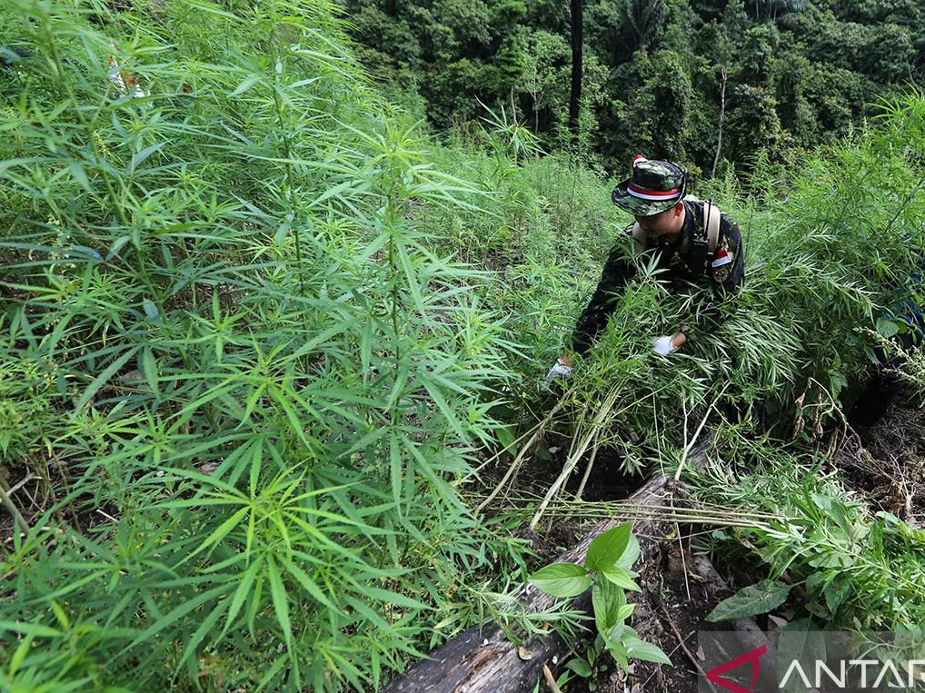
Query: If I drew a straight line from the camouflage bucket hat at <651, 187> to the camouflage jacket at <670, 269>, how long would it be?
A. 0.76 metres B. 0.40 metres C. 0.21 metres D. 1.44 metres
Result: B
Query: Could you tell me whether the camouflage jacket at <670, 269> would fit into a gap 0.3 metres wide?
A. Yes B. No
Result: B
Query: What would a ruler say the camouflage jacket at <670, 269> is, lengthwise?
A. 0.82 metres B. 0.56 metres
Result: A
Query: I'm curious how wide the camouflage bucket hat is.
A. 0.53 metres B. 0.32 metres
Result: B
